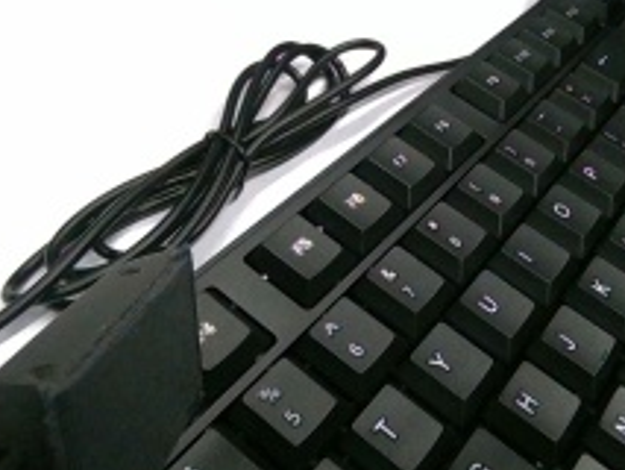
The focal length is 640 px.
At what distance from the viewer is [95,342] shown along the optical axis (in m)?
0.072

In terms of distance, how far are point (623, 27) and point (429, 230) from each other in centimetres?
12.8

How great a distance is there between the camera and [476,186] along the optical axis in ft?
0.527

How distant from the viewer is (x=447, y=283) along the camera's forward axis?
0.142m

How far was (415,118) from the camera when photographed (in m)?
0.174

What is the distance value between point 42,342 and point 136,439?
0.017m

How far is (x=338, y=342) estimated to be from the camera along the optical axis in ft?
0.429

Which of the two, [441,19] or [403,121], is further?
[441,19]

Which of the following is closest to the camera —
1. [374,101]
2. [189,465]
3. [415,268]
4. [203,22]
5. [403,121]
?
[189,465]

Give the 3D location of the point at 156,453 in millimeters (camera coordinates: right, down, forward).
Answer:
(-20, 28, 85)

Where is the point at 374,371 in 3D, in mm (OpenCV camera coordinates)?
(13, 28, 128)

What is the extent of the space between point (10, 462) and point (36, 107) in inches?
6.11

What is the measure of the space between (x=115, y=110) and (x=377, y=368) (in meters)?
0.120

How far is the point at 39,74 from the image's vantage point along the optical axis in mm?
208

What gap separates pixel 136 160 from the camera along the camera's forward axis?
0.188 metres

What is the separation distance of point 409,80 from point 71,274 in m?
0.125

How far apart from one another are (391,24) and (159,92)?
0.295 feet

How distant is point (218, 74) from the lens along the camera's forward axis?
21.5 centimetres

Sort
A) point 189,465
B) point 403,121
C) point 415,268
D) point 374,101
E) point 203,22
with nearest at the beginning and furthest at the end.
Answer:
point 189,465 → point 415,268 → point 403,121 → point 374,101 → point 203,22

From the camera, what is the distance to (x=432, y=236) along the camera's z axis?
0.490 feet

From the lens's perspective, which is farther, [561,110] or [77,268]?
[561,110]

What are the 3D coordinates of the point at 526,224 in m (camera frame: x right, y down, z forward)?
(0.054, -0.003, 0.156)

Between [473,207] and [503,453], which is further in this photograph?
[473,207]
